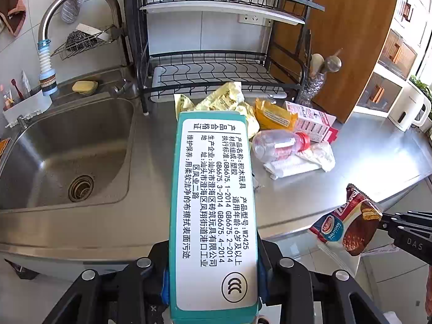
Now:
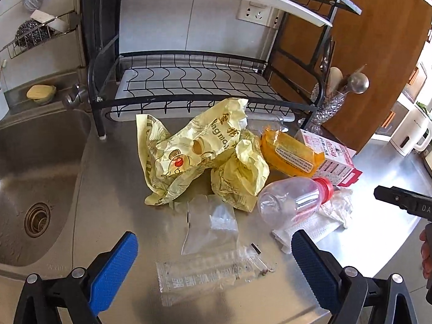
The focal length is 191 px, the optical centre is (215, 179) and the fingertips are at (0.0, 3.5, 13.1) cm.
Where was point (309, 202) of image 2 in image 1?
[285, 144]
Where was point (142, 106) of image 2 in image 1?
[175, 91]
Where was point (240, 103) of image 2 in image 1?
[235, 84]
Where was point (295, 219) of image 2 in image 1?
[276, 154]
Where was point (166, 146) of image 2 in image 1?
[193, 110]
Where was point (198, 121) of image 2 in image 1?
[211, 96]
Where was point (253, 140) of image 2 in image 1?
[247, 108]
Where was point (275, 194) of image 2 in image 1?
[261, 139]
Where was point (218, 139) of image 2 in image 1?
[224, 106]
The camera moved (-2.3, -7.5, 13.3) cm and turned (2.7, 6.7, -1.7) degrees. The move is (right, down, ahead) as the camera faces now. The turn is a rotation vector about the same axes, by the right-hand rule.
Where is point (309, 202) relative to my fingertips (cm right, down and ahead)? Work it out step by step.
Same point in image 1: (285, 144)
Lens distortion: large, but it mostly cancels out here
Corrected for the turn = (285, 144) rotated by (-2.7, -6.7, 1.7) degrees = (261, 156)
Parallax in x = 261 - 309 = -48 px
Pixels from centre = 261 - 215 = 46 px
Depth = (focal length · move right - pixels from centre · move ahead) / parallax = (191 · (-2.3) - 46 · 13.3) / (-48) = (-439.3 - 611.8) / (-48) = -1051.1 / (-48) = 21.9 cm
Right of the camera ≈ 11.7 cm
Down from the camera ≈ 2.9 cm
From the fingertips = (right, down, depth) - fingertips = (11.7, 2.9, 21.9) - (0.0, 3.5, 13.1) = (11.7, -0.6, 8.8) cm
Would the fingertips close on that exact spot? no
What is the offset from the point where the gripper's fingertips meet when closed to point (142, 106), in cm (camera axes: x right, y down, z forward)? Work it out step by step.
Same point in image 1: (175, 91)
Lens distortion: too large to triangulate
Depth by eye ≈ 27.7 cm
Right of the camera ≈ -11.8 cm
Down from the camera ≈ -11.7 cm
From the fingertips = (right, down, depth) - fingertips = (-11.8, -11.7, 27.7) - (0.0, 3.5, 13.1) = (-11.8, -15.2, 14.6) cm
Would the fingertips close on that exact spot? no
